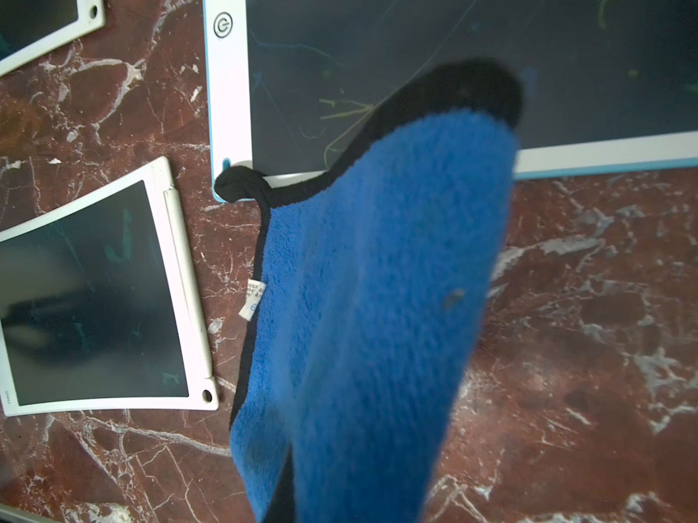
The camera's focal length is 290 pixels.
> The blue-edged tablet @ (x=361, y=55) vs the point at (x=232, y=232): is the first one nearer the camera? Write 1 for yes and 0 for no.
1
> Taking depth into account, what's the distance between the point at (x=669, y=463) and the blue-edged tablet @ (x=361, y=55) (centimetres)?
Roughly 21.6 cm
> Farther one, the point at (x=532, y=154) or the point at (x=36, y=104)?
The point at (x=36, y=104)
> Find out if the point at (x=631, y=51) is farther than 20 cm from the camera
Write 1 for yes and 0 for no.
0
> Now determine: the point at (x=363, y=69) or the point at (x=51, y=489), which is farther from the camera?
The point at (x=51, y=489)
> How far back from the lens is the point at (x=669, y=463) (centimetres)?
Roughly 13.8 cm
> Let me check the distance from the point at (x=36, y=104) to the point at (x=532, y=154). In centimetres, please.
Roughly 34.5 cm
